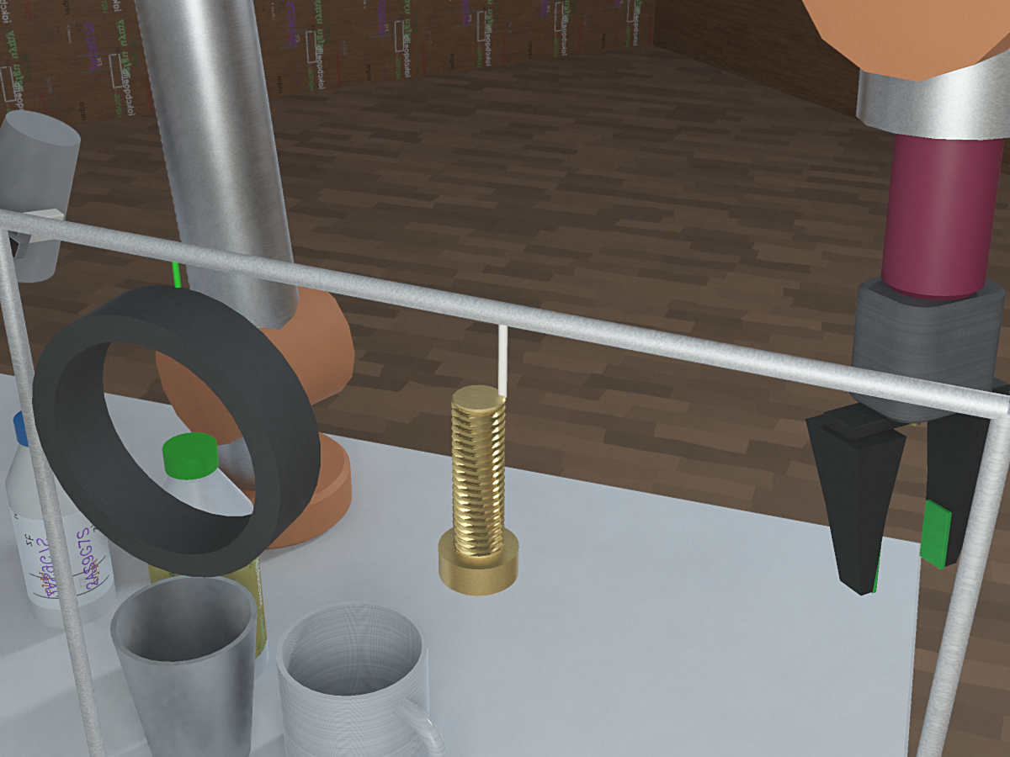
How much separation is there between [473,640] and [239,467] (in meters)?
0.210

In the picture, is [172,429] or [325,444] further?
[172,429]

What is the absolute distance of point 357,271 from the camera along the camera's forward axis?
2.872 metres

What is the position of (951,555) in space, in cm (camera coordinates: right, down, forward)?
(20.3, 8.1, 57.9)

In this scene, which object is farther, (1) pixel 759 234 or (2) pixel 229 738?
(1) pixel 759 234

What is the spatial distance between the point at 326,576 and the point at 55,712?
0.194m

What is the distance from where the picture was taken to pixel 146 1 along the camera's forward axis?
29.84 inches

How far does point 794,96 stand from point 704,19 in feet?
1.689

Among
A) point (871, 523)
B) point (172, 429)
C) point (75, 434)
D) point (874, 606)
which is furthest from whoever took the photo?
point (172, 429)

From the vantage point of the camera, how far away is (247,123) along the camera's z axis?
0.790 metres

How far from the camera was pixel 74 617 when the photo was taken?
0.490 meters

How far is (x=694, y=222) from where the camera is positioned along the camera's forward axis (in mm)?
3158

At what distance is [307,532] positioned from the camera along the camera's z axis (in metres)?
0.890

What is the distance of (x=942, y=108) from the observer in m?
0.460

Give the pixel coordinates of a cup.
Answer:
(195, 689)

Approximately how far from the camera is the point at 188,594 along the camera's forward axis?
70.7cm

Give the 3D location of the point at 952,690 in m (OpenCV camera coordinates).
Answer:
(0.123, 0.086, 0.348)

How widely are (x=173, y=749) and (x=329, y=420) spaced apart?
1614 millimetres
